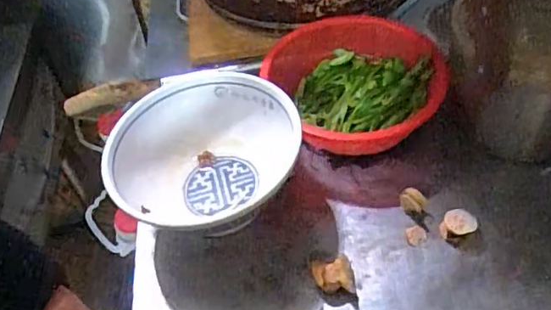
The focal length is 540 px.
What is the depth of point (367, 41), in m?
0.606
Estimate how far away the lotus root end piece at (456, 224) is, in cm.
52.6
